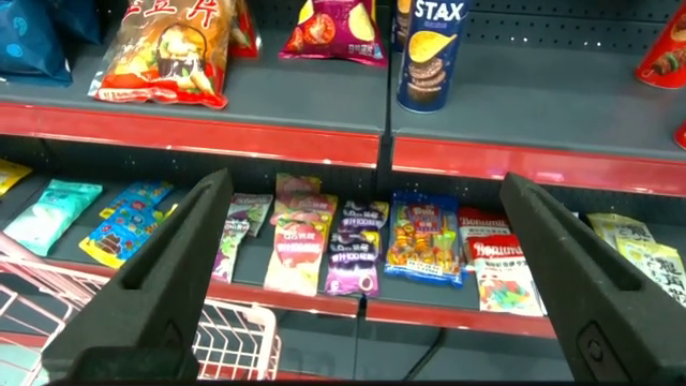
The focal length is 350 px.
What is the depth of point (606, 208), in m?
0.909
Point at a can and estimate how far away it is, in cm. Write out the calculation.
Location: (422, 78)
Edges: (404, 49), (454, 59)
Span in the image = √((454 - 404)² + (59 - 49)²) = 51 px
Physical span ≈ 6.0 cm
Distance from the camera = focal length × physical span / span in the image = 350 × 6.0 / 51 = 41.2 cm
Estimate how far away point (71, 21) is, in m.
0.556
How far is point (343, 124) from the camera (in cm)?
42.2
